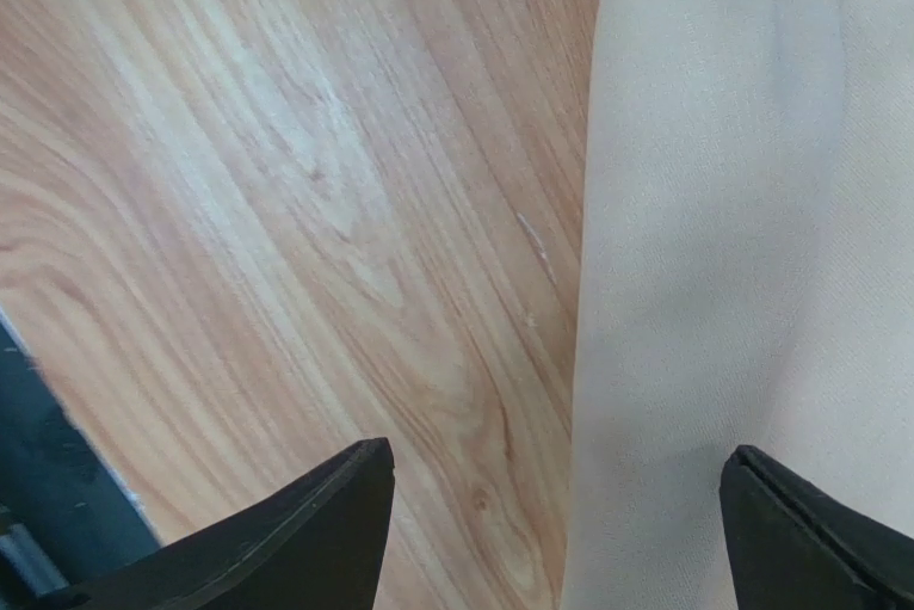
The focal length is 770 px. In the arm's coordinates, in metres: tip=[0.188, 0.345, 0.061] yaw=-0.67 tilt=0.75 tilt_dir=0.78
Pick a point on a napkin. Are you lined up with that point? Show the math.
Napkin: pixel (808, 270)
Where the gripper would land, going straight down: (535, 418)
Offset right in the image ≈ 0.068 m
Offset up in the image ≈ 0.036 m
Image right, in the arm's axes = (cos(yaw), sin(yaw)) = (cos(-0.67), sin(-0.67)) = (0.784, -0.621)
Image up, in the arm's axes = (-sin(yaw), cos(yaw)) = (0.621, 0.784)
Move = offset right · image right + offset up · image up = 0.068 · (0.784, -0.621) + 0.036 · (0.621, 0.784) = (0.076, -0.014) m
New position = tip + move = (0.188, 0.345) + (0.076, -0.014) = (0.264, 0.331) m
Distance to move = √(0.076² + (-0.014)²) = 0.077 m
Lined up (within 0.02 m)? 0.077 ≥ 0.02, so no
